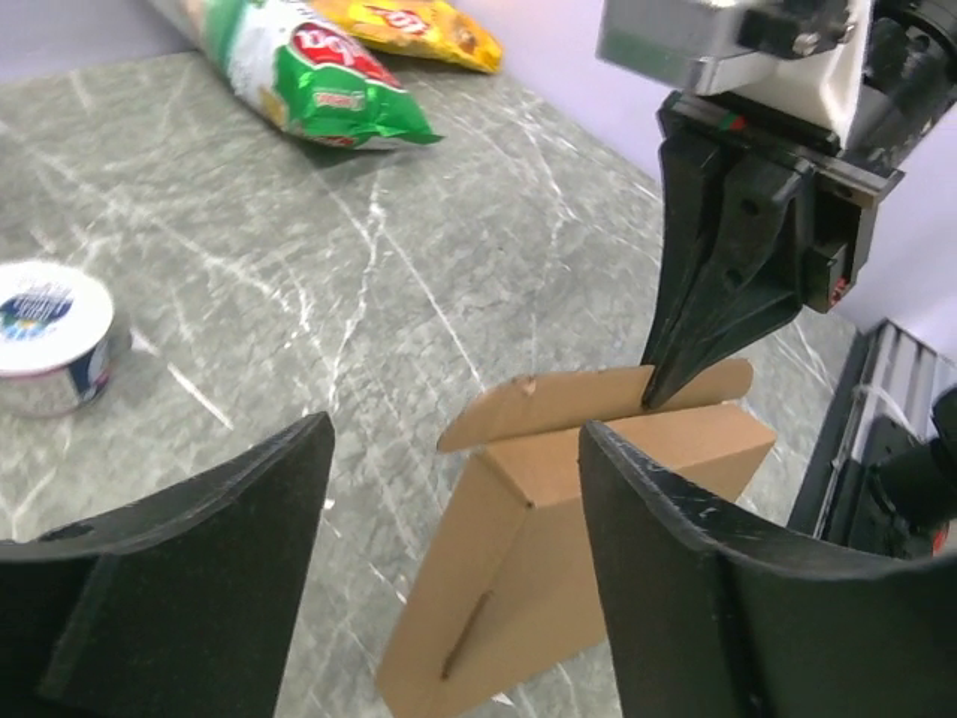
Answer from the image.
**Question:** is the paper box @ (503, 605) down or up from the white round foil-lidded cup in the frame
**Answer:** down

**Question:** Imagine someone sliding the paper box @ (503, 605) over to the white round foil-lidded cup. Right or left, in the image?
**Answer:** left

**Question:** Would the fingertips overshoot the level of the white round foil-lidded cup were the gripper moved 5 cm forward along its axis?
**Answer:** nope

